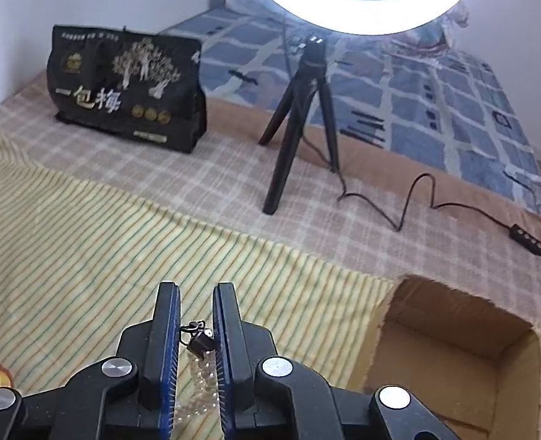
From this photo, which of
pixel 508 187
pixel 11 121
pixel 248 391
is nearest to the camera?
pixel 248 391

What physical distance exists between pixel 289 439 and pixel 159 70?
0.456 m

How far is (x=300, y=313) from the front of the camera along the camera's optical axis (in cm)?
34.6

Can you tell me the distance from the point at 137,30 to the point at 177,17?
0.190 metres

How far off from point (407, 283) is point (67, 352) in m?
0.296

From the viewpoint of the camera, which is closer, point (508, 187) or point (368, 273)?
point (368, 273)

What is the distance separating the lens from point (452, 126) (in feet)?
2.422

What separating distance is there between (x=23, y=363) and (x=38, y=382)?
0.023 meters

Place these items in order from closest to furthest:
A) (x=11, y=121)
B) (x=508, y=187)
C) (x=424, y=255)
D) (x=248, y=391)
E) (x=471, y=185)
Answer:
(x=248, y=391), (x=424, y=255), (x=11, y=121), (x=471, y=185), (x=508, y=187)

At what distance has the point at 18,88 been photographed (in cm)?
53.4

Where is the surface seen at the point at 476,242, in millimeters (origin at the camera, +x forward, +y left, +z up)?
(458, -279, -34)

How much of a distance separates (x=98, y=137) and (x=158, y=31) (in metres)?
0.562

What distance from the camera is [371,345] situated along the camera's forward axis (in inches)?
10.75

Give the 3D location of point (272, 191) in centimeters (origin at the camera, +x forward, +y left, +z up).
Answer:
(44.0, -0.2, 3.3)

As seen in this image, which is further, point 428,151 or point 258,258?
point 428,151

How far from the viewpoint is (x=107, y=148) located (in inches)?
18.32

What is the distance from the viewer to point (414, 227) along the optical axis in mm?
460

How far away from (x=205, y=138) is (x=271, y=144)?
0.093m

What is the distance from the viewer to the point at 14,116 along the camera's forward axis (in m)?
0.482

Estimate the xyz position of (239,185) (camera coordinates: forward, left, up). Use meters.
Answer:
(0.462, 0.037, 0.041)

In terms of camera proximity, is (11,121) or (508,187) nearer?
(11,121)

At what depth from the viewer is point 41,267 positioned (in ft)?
1.049

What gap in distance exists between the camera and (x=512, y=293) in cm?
40.7
